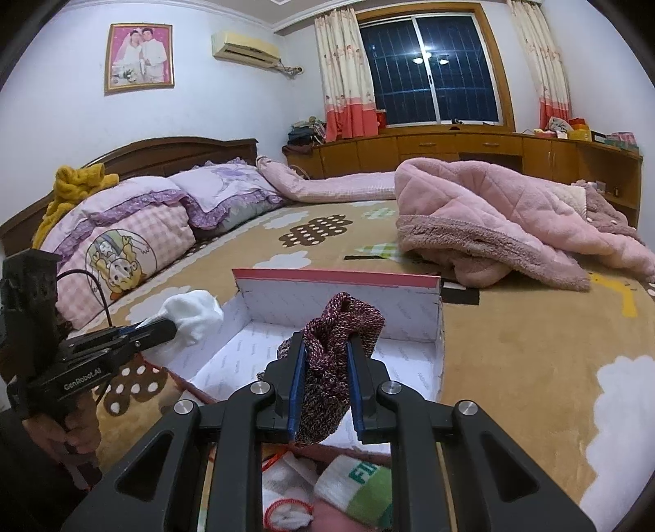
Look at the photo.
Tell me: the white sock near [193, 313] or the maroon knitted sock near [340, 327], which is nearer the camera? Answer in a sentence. Weighing the white sock near [193, 313] against the maroon knitted sock near [340, 327] for camera distance, the nearer is the maroon knitted sock.
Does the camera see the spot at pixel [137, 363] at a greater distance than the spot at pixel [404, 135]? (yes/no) No.
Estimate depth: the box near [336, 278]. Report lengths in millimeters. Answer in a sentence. The camera is separated from the box near [336, 278] by 277 mm.
